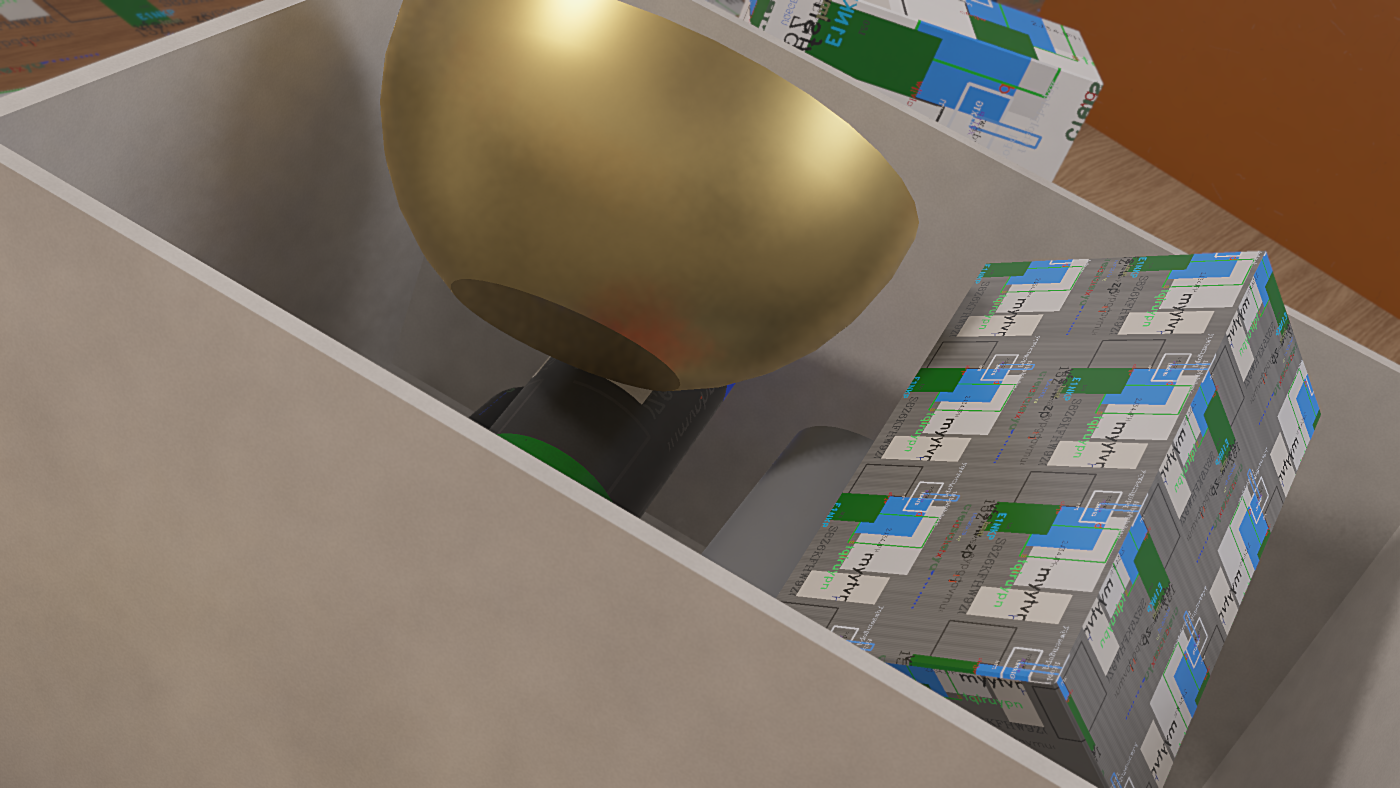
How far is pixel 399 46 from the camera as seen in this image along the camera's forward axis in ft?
1.709

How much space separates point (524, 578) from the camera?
15.95 inches

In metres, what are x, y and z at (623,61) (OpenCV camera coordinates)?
(-0.021, -0.090, 0.473)

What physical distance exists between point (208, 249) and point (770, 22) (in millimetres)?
300

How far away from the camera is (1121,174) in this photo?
1.271m

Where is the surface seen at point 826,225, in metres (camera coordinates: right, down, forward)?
(0.036, -0.048, 0.499)

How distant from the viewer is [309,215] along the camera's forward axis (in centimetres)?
62.3

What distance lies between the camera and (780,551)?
20.58 inches

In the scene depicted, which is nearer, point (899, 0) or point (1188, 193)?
point (899, 0)

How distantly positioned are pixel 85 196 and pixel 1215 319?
0.999ft

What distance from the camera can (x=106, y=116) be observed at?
18.66 inches

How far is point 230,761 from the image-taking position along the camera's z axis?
0.474 meters

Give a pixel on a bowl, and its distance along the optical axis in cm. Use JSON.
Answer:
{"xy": [632, 190], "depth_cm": 48.0}

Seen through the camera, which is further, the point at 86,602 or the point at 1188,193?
the point at 1188,193

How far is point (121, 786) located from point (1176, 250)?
1.284 ft

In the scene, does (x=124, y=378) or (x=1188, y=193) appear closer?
(x=124, y=378)

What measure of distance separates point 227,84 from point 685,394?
0.191 meters

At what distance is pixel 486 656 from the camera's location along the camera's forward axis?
420 mm
